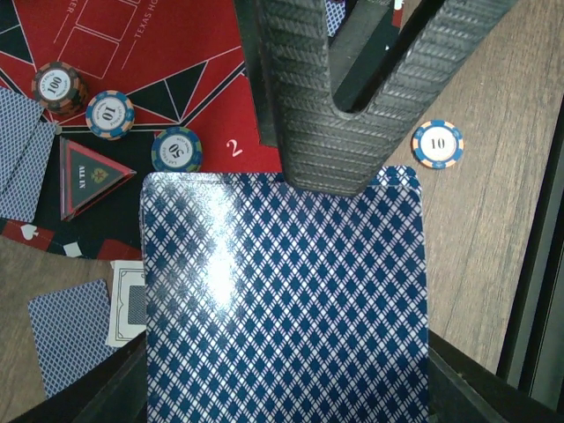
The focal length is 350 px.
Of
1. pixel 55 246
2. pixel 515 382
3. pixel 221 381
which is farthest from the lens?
pixel 55 246

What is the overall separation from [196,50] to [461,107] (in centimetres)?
22.6

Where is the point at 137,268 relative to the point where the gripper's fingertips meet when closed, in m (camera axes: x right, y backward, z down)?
(-0.113, -0.166, 0.006)

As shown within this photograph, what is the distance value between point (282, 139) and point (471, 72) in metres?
0.290

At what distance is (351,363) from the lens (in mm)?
72

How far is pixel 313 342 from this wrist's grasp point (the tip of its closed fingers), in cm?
2.3

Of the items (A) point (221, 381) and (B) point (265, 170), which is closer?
(A) point (221, 381)

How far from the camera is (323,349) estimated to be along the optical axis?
0.072 meters

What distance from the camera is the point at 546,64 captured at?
0.281 meters

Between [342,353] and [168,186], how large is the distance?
0.166 ft

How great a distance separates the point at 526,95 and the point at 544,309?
0.171 metres

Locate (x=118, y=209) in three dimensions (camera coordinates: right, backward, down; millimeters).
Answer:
(-138, -283, -4)

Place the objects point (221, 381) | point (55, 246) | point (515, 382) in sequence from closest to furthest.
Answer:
point (221, 381) < point (515, 382) < point (55, 246)

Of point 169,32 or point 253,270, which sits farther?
point 169,32

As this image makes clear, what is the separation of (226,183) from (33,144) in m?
0.299

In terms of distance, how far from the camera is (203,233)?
0.073 m

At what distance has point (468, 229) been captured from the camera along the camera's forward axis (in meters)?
0.271

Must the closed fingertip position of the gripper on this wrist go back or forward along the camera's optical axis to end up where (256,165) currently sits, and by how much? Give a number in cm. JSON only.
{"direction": "forward", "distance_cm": 18.6}

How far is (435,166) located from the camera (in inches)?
10.77

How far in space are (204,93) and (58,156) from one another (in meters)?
0.134

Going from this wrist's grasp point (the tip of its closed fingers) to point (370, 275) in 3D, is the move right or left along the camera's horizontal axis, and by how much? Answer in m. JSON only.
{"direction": "right", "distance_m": 0.017}

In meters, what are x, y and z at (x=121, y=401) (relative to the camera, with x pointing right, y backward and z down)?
(-0.030, -0.062, 0.034)

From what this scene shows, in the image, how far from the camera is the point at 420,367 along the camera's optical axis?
0.232 ft

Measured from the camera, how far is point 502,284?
26.6 centimetres

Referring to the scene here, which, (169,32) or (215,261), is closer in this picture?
(215,261)

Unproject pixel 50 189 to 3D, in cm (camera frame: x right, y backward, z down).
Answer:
(-19.8, -28.7, -2.1)

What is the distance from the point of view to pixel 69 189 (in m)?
0.280
